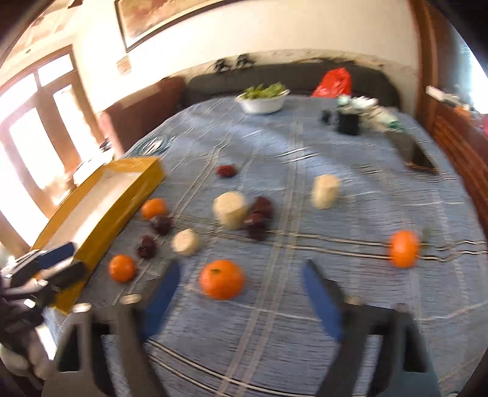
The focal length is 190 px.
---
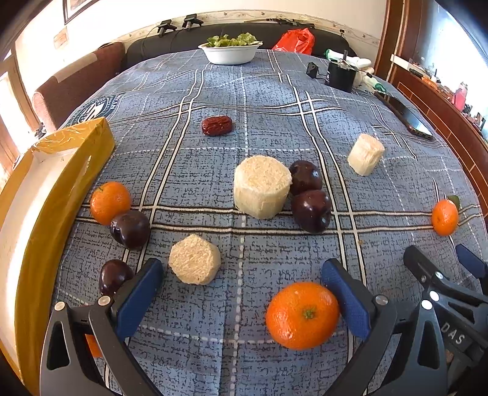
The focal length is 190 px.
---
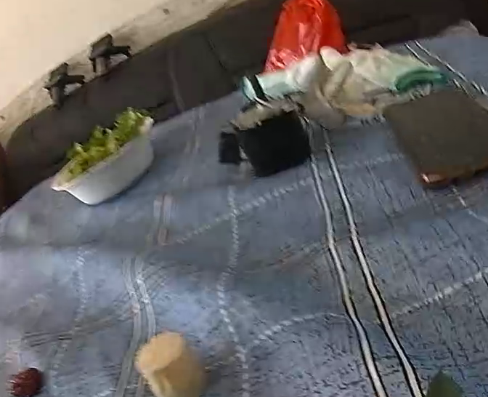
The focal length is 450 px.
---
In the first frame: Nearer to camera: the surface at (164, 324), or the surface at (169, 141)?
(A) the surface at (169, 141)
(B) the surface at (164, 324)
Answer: B
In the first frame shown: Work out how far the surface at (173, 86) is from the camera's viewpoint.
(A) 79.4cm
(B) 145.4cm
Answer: B
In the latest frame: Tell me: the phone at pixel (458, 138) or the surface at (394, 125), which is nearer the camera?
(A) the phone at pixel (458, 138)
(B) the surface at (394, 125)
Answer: A
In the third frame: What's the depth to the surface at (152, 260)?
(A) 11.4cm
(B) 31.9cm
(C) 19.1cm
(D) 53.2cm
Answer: B
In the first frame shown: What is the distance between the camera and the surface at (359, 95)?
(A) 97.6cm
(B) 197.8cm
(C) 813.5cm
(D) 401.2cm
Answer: A
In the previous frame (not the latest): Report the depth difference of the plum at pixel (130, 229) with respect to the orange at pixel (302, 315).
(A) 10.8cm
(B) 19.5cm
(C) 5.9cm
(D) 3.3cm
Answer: D
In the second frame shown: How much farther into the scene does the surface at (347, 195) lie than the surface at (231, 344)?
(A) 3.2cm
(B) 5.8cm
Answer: B
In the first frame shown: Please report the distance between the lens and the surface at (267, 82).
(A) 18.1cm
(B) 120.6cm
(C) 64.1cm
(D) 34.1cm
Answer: B
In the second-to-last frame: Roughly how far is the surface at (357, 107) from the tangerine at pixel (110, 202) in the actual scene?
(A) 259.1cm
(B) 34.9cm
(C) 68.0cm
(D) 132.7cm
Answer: B
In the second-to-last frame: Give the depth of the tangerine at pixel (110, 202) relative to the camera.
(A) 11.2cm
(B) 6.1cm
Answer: A
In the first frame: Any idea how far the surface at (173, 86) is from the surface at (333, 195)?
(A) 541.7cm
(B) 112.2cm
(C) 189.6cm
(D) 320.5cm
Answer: C
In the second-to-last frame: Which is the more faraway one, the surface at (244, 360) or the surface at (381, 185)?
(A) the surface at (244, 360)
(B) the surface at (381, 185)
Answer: B
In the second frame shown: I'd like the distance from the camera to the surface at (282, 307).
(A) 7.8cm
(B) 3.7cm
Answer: A
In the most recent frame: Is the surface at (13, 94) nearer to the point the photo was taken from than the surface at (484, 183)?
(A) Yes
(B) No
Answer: B
